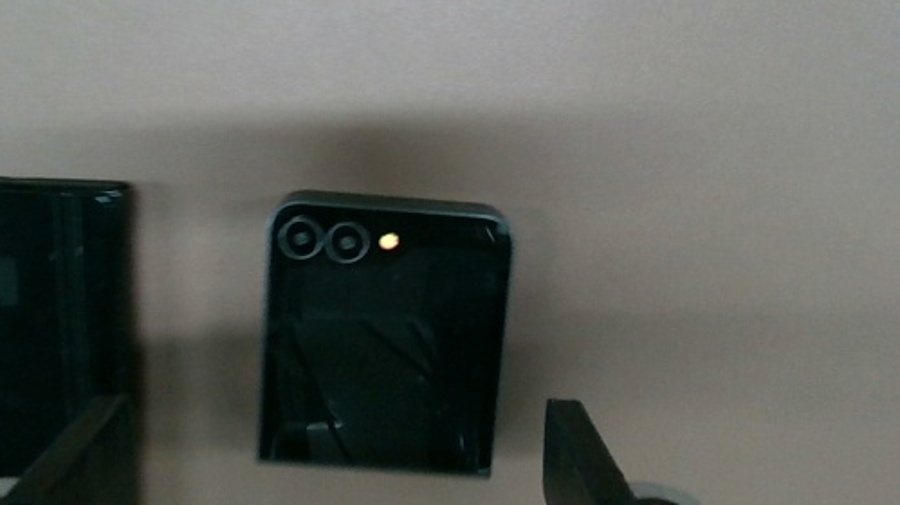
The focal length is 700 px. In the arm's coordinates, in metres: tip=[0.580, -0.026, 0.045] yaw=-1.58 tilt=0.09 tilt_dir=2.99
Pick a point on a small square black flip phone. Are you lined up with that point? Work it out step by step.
Small square black flip phone: at (383, 332)
Going straight down, the gripper lands at: (350, 342)
Offset right in the picture ≈ 0.009 m
Offset up in the picture ≈ 0.003 m
Picture right, in the arm's axes = (cos(yaw), sin(yaw)) = (cos(-1.58), sin(-1.58)) = (-0.009, -1.000)
Picture up, in the arm's axes = (-sin(yaw), cos(yaw)) = (1.000, -0.009)
Move = offset right × picture right + offset up × picture up = 0.009 × (-0.009, -1.000) + 0.003 × (1.000, -0.009) = (0.003, -0.009) m
New position = tip + move = (0.580, -0.026) + (0.003, -0.009) = (0.583, -0.035) m
Distance to move = √(0.003² + (-0.009)²) = 0.009 m
Lined up (within 0.02 m)? 0.009 < 0.02, so yes
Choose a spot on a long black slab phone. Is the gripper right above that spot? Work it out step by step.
Long black slab phone: at (11, 339)
Going straight down, the gripper lands at: (350, 342)
Offset right in the picture ≈ -0.103 m
Offset up in the picture ≈ -0.001 m
Picture right, in the arm's axes = (cos(yaw), sin(yaw)) = (cos(-1.58), sin(-1.58)) = (-0.009, -1.000)
Picture up, in the arm's axes = (-sin(yaw), cos(yaw)) = (1.000, -0.009)
Move = offset right × picture right + offset up × picture up = -0.103 × (-0.009, -1.000) + (-0.001) × (1.000, -0.009) = (0.000, 0.103) m
New position = tip + move = (0.580, -0.026) + (0.000, 0.103) = (0.580, 0.077) m
Distance to move = √(0.000² + 0.103²) = 0.103 m
Lined up (within 0.02 m)? 0.103 ≥ 0.02, so no
